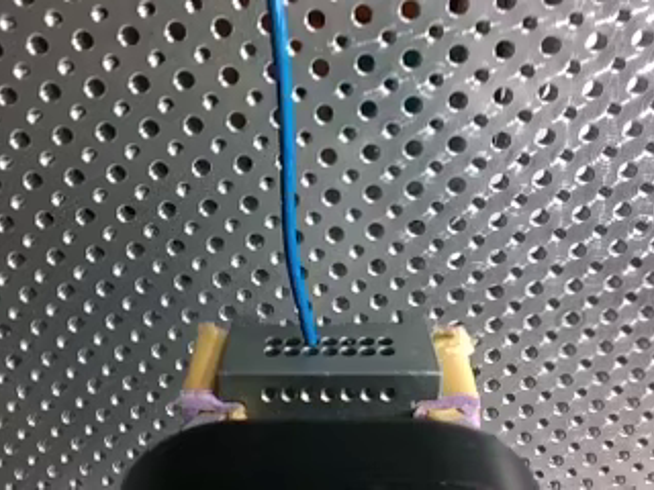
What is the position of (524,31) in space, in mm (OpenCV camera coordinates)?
(84, -91, 267)

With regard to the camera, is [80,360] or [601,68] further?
[80,360]

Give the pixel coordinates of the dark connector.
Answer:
[330,348]

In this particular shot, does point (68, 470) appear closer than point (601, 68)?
No

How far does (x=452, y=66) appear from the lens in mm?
272

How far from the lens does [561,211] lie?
30.1 centimetres

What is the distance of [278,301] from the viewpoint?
1.046 feet

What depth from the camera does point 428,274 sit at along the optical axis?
0.314 m

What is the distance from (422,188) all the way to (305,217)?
0.058 metres

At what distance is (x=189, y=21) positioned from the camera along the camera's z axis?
0.264 m

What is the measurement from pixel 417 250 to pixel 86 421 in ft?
0.694

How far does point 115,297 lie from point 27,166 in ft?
0.249

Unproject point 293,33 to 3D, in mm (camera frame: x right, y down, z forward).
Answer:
(-14, -90, 266)

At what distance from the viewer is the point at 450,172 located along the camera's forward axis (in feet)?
0.958

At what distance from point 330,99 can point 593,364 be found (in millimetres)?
205

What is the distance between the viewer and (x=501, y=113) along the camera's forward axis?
28.1 cm

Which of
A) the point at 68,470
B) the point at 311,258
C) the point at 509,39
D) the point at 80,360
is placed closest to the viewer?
the point at 509,39

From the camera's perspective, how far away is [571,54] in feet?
0.890
